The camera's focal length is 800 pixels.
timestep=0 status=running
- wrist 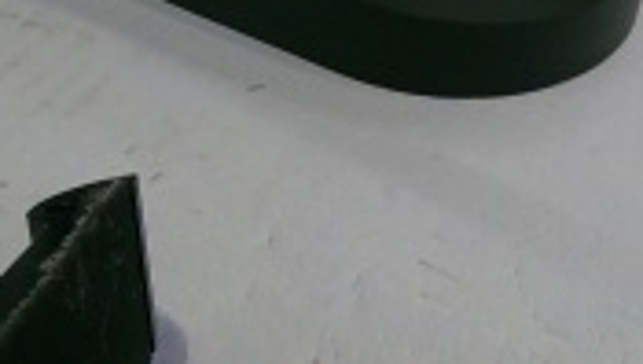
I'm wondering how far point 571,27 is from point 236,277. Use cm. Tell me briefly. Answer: I'd say 13.4 cm.
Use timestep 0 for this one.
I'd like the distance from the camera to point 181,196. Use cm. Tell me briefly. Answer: I'd estimate 23.9 cm.
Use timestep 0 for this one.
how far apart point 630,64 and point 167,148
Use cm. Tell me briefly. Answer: Around 16.3 cm.
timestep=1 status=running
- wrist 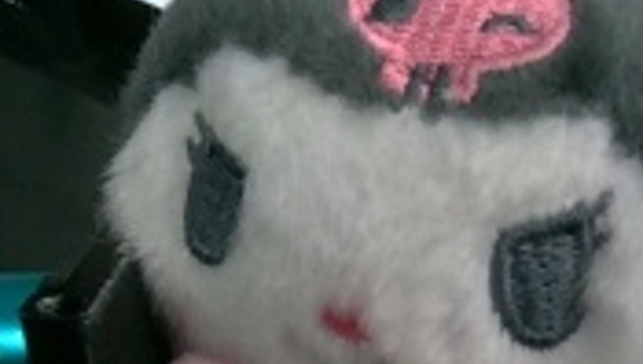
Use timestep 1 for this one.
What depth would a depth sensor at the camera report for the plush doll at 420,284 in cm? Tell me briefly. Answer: Depth: 7.3 cm.
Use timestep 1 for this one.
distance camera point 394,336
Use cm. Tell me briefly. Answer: Roughly 7.4 cm.
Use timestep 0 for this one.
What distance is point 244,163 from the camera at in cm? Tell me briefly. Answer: Approximately 24.9 cm.
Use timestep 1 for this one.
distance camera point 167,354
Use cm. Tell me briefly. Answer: I'd say 8.7 cm.
